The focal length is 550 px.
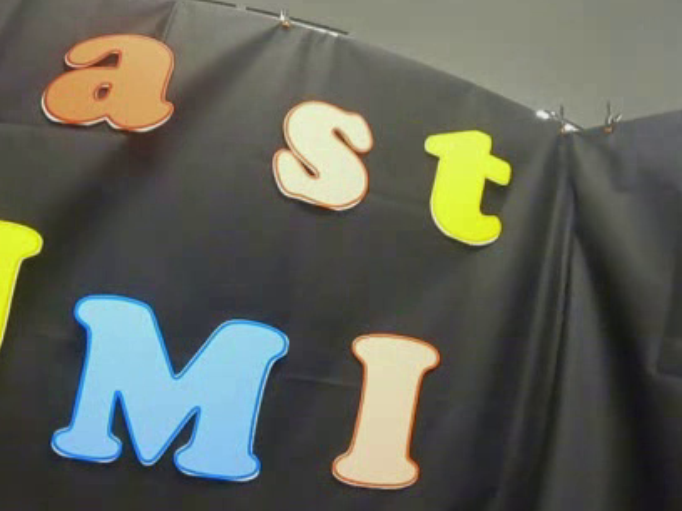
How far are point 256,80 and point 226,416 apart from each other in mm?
673

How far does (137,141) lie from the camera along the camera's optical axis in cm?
81.9

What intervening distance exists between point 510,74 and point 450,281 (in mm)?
877

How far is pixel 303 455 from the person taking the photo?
819mm

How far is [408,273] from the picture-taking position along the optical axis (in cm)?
96.6

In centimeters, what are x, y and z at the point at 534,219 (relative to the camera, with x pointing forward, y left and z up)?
(113.7, -42.8, 10.5)

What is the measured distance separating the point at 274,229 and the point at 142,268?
227 mm

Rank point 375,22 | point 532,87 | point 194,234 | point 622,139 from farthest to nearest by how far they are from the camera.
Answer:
point 532,87
point 375,22
point 622,139
point 194,234

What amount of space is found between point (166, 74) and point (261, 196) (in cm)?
30.3

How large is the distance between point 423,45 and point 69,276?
1.103 meters

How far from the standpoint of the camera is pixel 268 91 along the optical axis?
3.107 feet

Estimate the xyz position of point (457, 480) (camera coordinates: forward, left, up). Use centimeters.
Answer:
(91.8, -23.9, -45.9)

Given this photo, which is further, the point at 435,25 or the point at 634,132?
the point at 435,25

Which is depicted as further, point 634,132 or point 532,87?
point 532,87

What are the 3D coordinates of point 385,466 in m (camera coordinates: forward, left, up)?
(0.863, -0.090, -0.404)

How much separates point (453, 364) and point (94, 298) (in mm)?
638

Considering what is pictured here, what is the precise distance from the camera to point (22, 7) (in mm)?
787

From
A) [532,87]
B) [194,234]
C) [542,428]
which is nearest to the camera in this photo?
[194,234]

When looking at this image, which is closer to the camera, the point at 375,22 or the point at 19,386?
the point at 19,386

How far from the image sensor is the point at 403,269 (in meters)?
0.964

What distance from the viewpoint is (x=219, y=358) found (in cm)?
79.6

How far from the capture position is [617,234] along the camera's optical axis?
1.000m

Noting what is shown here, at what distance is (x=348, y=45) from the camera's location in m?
1.065
